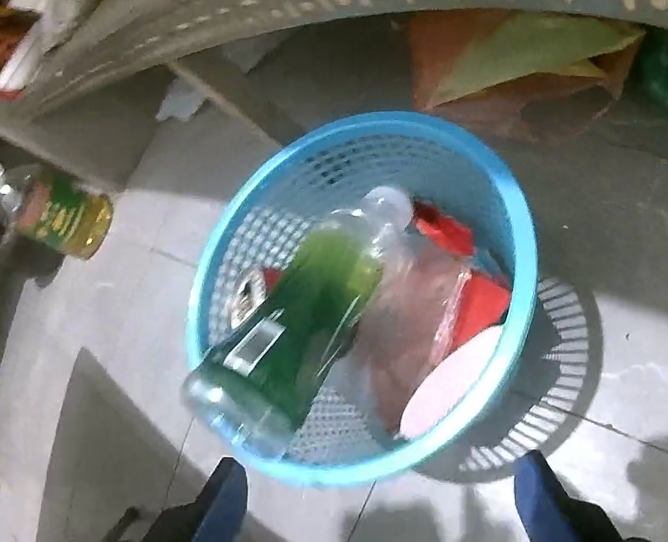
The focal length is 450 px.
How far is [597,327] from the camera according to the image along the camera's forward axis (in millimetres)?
368

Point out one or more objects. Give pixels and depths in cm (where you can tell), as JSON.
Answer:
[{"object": "yellow-green oil bottle", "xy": [63, 213], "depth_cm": 89.4}, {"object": "green plastic bottle", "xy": [302, 305], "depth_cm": 26.1}, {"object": "pink disc", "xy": [459, 378]}, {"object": "blue mesh trash basket", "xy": [518, 246]}]

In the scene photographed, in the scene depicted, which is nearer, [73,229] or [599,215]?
[599,215]

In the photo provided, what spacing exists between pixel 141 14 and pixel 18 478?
1241 millimetres

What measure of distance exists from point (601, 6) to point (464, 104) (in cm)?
29.1

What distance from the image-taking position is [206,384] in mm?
222

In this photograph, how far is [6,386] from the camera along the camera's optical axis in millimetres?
1153

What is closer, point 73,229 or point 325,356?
point 325,356

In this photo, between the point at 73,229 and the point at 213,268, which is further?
the point at 73,229

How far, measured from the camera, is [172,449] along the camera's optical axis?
0.612m

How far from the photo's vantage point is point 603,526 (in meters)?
0.069

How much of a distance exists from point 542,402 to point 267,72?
2.500 ft

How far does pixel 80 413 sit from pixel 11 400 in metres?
0.558

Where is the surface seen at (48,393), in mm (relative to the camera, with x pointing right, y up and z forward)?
(-713, -264, 926)

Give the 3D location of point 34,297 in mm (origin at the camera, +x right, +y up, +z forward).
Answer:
(-922, -38, 1171)

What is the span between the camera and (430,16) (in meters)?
0.430

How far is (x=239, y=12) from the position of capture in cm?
24.9

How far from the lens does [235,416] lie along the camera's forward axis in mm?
220
